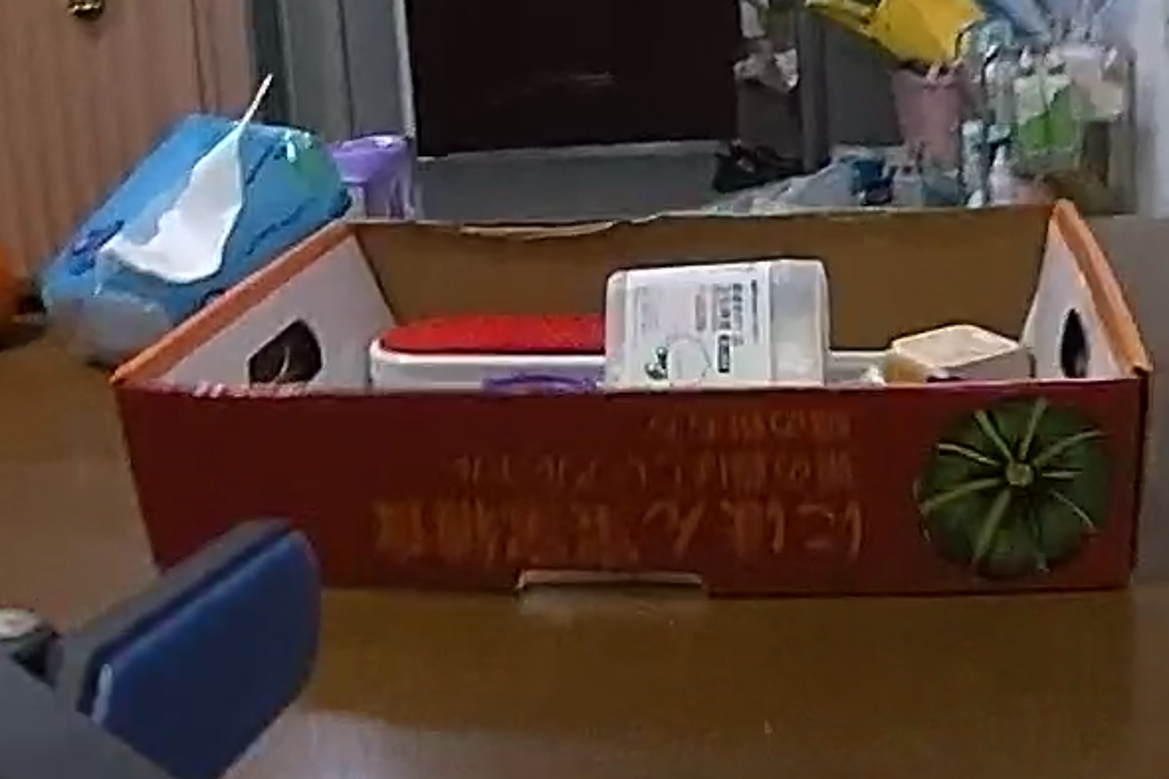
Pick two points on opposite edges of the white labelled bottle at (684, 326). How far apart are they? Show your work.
True size ~ 8.4 cm
Edges: (605, 329), (829, 322)
Size in the image = sqrt((829 - 605)**2 + (329 - 322)**2) = 224 px
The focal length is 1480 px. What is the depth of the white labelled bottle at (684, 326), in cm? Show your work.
Distance from the camera = focal length * true size / size in the image = 1480 * 8.4 / 224 = 55.5 cm
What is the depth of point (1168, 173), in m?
2.18
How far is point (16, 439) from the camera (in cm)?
57.7
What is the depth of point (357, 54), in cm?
462.3
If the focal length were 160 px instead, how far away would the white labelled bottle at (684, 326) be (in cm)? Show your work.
Distance from the camera = focal length * true size / size in the image = 160 * 8.4 / 224 = 6.0 cm
